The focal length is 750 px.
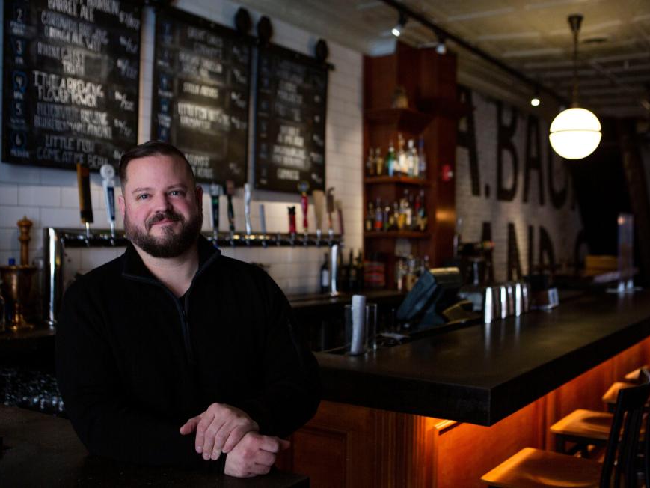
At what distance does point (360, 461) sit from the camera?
8.77ft

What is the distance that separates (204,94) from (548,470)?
3227 mm

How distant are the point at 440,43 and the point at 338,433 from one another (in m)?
3.90

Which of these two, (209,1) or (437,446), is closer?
(437,446)

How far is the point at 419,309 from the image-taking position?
398 cm

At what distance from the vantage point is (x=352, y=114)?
635 cm

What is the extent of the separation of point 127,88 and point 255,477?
10.8 feet

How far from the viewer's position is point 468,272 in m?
7.38

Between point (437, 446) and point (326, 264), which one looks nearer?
point (437, 446)

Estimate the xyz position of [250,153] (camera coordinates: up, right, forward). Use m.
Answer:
(0.65, -0.53, 5.35)

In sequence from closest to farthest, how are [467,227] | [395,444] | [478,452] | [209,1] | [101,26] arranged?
[395,444], [478,452], [101,26], [209,1], [467,227]

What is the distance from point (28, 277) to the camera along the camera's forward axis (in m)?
3.52

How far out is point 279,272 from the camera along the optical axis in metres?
5.58

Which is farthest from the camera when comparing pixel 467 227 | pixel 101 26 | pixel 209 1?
pixel 467 227

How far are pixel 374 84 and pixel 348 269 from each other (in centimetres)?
163

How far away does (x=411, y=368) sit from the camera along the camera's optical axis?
2693 mm

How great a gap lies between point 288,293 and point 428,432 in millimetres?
3055

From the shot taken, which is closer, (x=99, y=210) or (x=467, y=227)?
(x=99, y=210)

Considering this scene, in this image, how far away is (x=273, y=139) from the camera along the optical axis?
549 cm

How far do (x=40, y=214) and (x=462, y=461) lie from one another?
8.10 ft

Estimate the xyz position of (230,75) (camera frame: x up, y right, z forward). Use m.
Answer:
(1.15, -0.64, 5.11)

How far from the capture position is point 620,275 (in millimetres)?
6895

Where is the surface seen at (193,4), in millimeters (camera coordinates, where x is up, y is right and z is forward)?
(1553, -853, 4858)
